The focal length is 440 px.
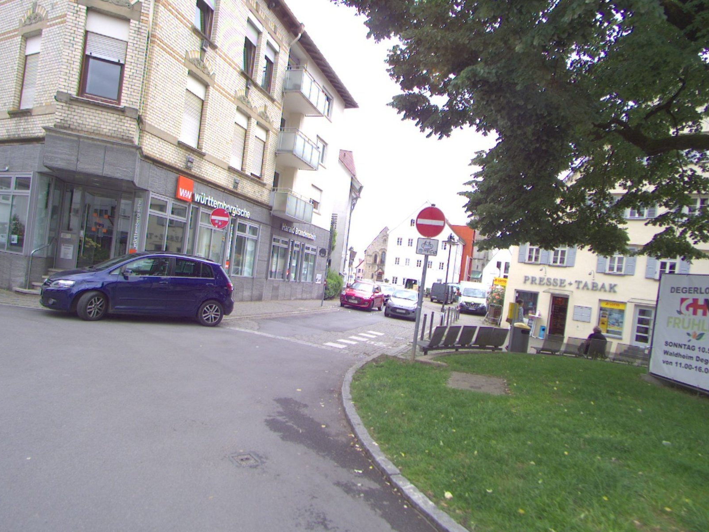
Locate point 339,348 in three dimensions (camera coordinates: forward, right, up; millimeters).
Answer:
(10269, -378, -1876)

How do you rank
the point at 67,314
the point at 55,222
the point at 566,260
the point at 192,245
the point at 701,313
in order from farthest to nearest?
the point at 566,260, the point at 192,245, the point at 55,222, the point at 67,314, the point at 701,313

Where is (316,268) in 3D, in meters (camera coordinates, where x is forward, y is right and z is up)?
(24.86, -2.21, -0.17)

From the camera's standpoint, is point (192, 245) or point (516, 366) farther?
point (192, 245)

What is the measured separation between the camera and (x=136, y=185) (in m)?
11.4

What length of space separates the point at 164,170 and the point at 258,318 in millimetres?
5038

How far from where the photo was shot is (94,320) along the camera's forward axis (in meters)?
8.73

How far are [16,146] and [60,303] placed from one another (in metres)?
6.04

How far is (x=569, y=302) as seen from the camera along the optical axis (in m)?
22.8

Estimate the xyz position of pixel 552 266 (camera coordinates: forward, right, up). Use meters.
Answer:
(23.58, 10.35, -0.03)

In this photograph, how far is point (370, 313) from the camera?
22052 mm

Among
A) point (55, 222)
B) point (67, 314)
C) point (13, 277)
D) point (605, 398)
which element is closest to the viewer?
point (605, 398)

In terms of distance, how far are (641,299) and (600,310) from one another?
174cm

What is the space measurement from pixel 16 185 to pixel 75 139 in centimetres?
305

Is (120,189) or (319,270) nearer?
(120,189)

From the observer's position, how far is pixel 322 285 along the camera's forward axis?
2619 centimetres

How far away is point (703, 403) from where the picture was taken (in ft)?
21.8

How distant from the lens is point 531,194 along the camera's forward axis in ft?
29.9

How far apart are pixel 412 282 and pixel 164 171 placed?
56.2m

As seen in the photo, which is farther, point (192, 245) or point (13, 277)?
point (192, 245)

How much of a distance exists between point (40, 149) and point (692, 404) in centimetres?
1465

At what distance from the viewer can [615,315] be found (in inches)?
851

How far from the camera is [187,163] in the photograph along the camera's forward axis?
1354cm
